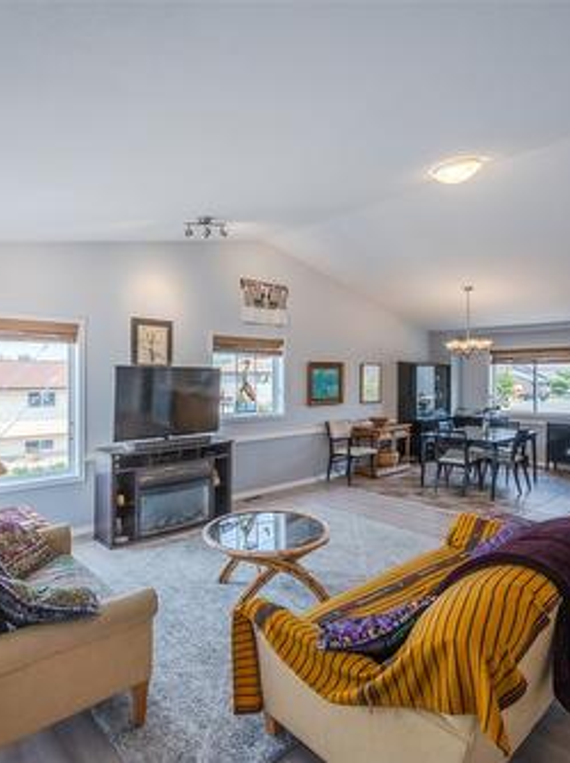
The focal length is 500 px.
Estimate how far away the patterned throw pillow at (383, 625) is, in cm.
168.9
